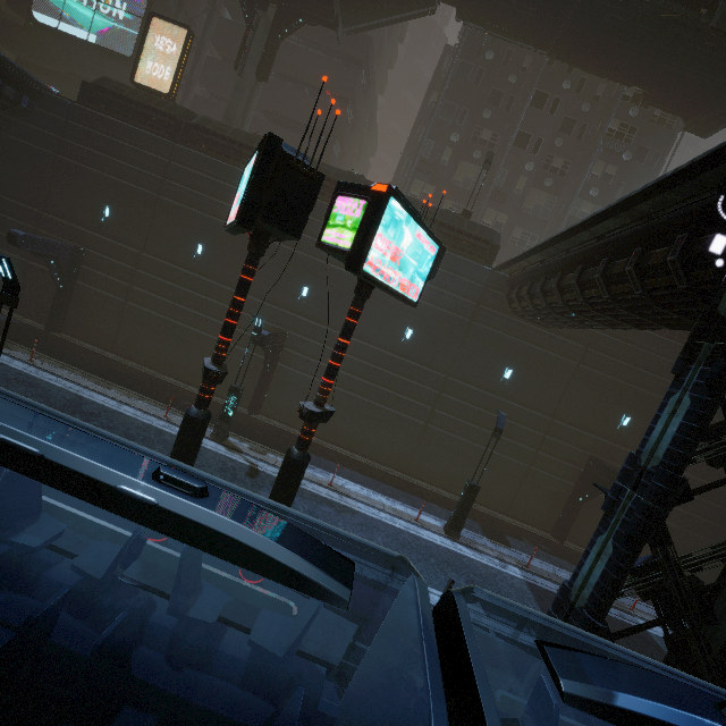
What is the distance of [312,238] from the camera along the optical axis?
19.1 metres

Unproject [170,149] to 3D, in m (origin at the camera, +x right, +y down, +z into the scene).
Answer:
(-10.14, -11.28, 19.14)

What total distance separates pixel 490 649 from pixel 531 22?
1173 inches

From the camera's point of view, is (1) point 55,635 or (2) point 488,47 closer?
(1) point 55,635

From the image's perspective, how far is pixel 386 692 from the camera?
3.62 meters

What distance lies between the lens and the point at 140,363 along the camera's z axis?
20.7 meters

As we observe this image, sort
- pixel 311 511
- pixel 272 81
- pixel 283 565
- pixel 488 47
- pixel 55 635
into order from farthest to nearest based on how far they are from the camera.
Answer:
pixel 272 81 > pixel 488 47 > pixel 311 511 > pixel 55 635 > pixel 283 565

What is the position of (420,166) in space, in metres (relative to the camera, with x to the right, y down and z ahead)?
(4.32, -14.83, 27.36)

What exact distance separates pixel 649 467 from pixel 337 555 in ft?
20.7

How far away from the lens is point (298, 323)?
64.3 ft

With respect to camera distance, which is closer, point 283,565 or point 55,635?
point 283,565

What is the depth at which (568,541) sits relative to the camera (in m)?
20.0

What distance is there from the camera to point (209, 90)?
29953mm

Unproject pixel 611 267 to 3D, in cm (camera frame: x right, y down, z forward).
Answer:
(674, -260, 983)

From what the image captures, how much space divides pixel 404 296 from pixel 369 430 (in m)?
13.5

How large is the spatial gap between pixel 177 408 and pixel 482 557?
1485 cm

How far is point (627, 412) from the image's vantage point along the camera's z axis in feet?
62.9

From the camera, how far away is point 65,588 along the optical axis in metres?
3.00

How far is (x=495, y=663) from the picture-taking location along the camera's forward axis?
9523 mm

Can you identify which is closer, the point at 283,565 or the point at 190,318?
the point at 283,565

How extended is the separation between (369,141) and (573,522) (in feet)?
130

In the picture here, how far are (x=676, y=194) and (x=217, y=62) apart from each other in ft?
113

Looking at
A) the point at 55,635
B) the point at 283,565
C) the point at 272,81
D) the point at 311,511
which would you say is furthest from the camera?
the point at 272,81
